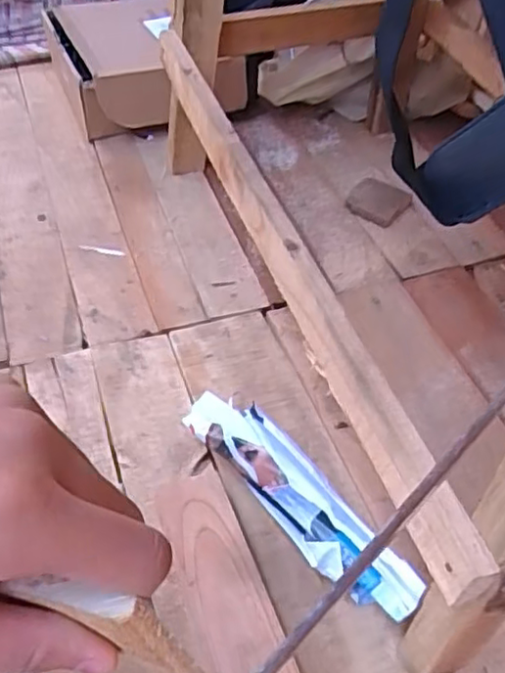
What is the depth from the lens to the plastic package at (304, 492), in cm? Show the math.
Edge pixels: (201, 394), (408, 617)
Actual span across the view ≈ 28.1 cm
Apparent span = √((408 − 201)² + (617 − 394)²) = 304 px
Focal length ≈ 650 px
Distance = focal length × actual span ÷ apparent span = 650 × 28.1 ÷ 304 = 60.1 cm
